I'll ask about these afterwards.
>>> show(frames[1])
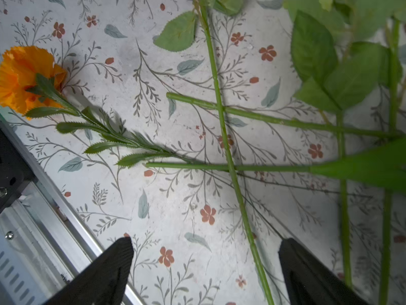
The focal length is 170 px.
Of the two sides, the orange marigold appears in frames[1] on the left.
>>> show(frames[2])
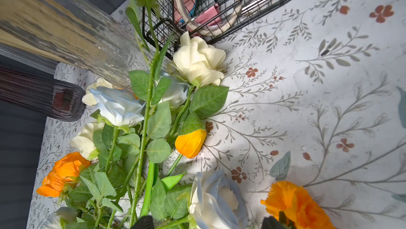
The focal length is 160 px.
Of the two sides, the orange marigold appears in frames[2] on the right.
